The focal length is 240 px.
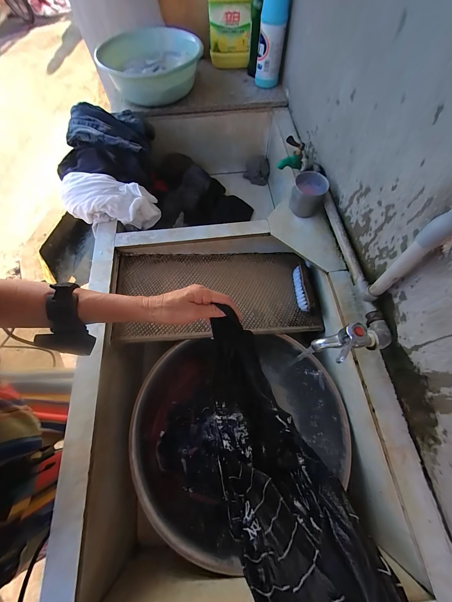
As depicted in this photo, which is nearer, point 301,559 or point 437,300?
point 301,559

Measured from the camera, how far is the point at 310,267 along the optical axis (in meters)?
0.56

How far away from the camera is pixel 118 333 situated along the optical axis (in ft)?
1.53

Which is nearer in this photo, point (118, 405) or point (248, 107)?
point (118, 405)

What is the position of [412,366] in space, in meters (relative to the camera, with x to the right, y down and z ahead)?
(0.272, 0.095, 0.346)

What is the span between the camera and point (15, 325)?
322 mm

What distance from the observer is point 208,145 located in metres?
0.78

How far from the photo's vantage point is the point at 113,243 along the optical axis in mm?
521

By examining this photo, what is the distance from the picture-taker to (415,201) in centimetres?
31.1

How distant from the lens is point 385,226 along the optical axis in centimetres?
37.1

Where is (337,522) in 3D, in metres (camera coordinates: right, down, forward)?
(0.091, 0.180, 0.193)

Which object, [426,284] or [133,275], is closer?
[426,284]

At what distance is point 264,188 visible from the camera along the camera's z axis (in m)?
0.86

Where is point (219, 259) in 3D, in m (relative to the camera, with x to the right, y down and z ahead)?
(-0.016, -0.099, 0.568)

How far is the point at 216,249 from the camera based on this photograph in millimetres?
557

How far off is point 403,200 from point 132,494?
27.57 inches

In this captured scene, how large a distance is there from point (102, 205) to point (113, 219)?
0.128ft

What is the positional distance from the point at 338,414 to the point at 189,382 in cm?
30.5

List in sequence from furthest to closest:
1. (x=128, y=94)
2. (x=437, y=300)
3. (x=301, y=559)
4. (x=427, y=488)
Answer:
(x=128, y=94), (x=427, y=488), (x=437, y=300), (x=301, y=559)

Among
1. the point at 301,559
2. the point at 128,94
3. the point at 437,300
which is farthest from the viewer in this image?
the point at 128,94

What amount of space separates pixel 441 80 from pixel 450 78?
0.01 meters

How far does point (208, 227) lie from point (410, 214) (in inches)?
14.17

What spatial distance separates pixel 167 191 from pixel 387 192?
58.1 centimetres
